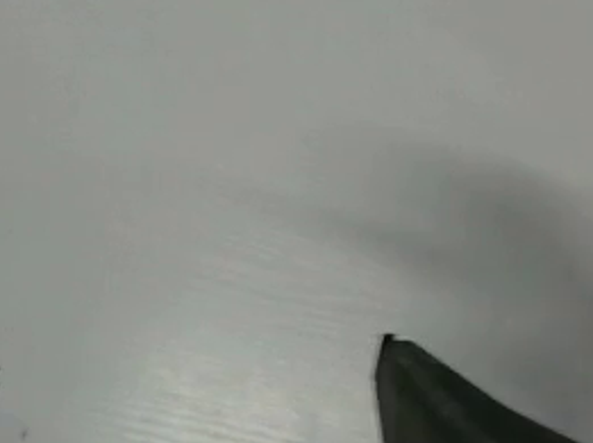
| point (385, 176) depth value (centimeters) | 42.4 |
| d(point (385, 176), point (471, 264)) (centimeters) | 5.9 |
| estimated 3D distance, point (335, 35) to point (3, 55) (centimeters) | 15.6 |
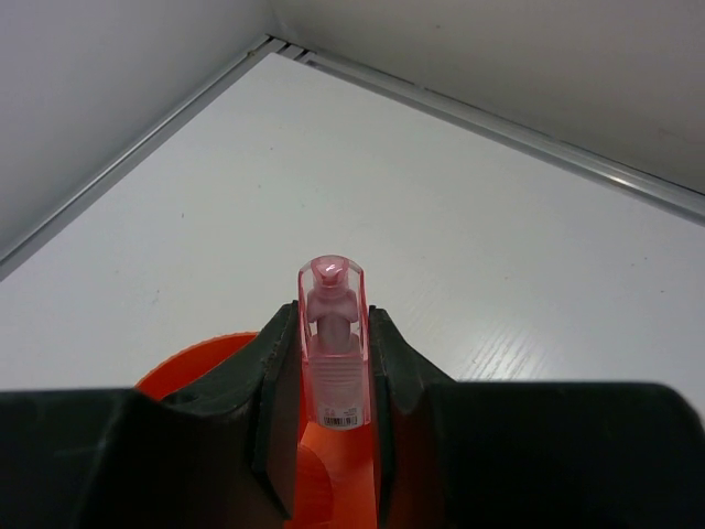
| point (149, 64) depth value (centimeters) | 45.8 |
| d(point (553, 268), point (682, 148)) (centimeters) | 16.4 |
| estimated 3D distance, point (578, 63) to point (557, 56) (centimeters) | 1.8 |
